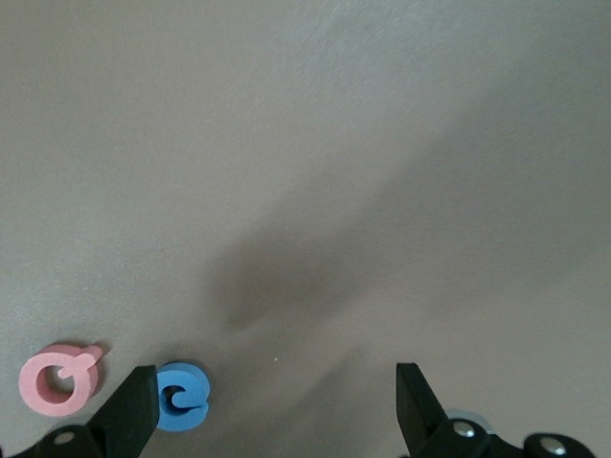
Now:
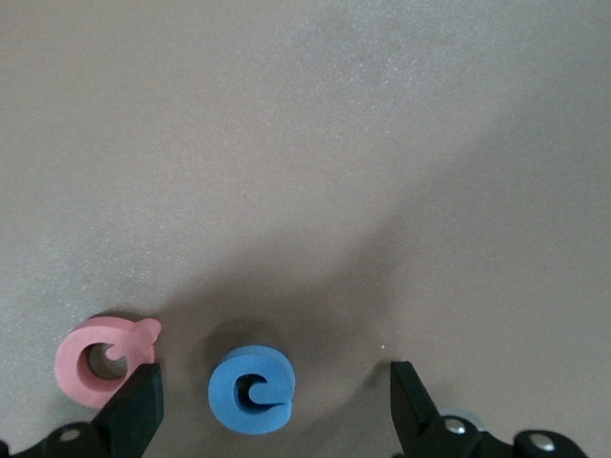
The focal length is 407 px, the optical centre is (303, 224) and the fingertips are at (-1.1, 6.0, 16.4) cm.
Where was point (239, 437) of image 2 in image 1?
[168, 434]
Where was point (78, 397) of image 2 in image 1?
[39, 409]
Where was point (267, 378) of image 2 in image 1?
[185, 387]
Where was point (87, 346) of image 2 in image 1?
[43, 368]
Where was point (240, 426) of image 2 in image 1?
[166, 425]
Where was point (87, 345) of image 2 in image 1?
[43, 367]
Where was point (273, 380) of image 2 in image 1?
[190, 388]
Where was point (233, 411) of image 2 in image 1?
[161, 414]
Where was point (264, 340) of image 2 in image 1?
[185, 357]
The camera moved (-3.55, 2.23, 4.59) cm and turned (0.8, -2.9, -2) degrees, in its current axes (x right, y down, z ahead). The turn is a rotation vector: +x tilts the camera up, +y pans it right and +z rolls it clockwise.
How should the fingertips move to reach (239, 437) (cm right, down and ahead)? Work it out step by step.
Same point in image 1: (168, 434)
Lens distortion: small
Without the rotation = (168, 434) rotated by (-0.8, 2.9, 2) degrees = (182, 433)
Shift in x = 182 - 239 = -57 px
Pixels from centre = 182 - 303 = -121 px
Depth = (focal length * move right - pixels from centre * move ahead) / shift = (407 * (-3.55) - (-121) * 4.59) / (-57) = (-1444.85 - (-555.39)) / (-57) = -889.46 / (-57) = 15.6 cm
Right of the camera = (x - centre x) * depth / focal length = (239 - 303) * 15.6 / 407 = -2.5 cm
Down from the camera = (y - centre y) * depth / focal length = (437 - 224) * 15.6 / 407 = 8.2 cm
From the fingertips = (right, down, depth) - fingertips = (-2.5, 8.2, 15.6) - (-1.1, 6.0, 16.4) = (-1.4, 2.2, -0.8) cm
Is that point where the fingertips would close? no
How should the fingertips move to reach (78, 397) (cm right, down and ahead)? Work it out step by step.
Same point in image 1: (39, 409)
Lens distortion: small, but there's too little parallax to triangulate reliably
Estimated depth ~ 14.6 cm
Right of the camera ~ -8.2 cm
Down from the camera ~ 6.3 cm
From the fingertips = (right, down, depth) - fingertips = (-8.2, 6.3, 14.6) - (-1.1, 6.0, 16.4) = (-7.1, 0.3, -1.8) cm
Is that point where the fingertips would close? no
